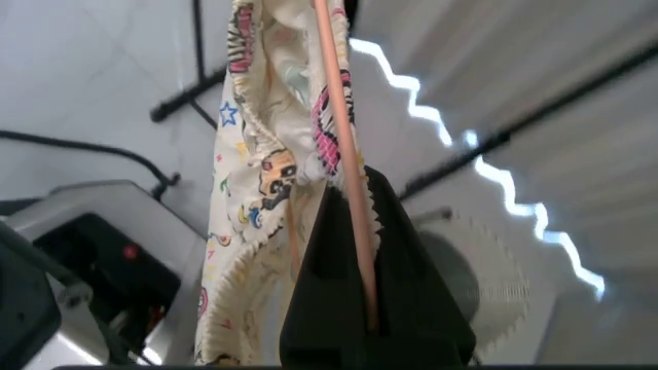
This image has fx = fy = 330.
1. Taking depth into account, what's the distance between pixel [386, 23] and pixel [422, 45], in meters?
Approx. 0.152 meters
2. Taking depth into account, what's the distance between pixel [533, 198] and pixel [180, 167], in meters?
Approx. 1.177 meters
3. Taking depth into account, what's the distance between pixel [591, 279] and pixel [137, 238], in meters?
Approx. 1.480 meters
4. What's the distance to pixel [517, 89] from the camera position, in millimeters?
Approx. 934 millimeters
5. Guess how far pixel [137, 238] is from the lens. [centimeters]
Approx. 74.5 centimeters
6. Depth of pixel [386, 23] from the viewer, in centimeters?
Approx. 110.5 centimeters
